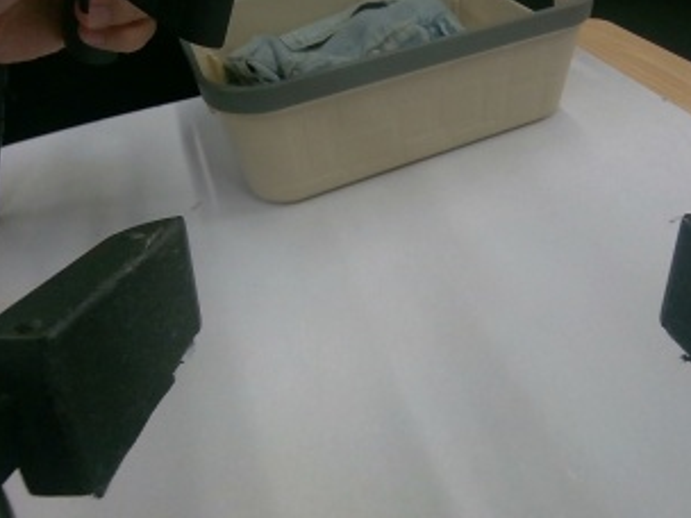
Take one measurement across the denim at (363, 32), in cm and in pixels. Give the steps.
True size ≈ 18.0 cm
Edge pixels: (227, 75), (444, 7)
Apparent size = √((444 - 227)² + (75 - 7)²) = 227 px
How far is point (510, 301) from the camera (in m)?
0.266
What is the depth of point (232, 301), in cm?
27.7
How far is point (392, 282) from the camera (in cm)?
28.0
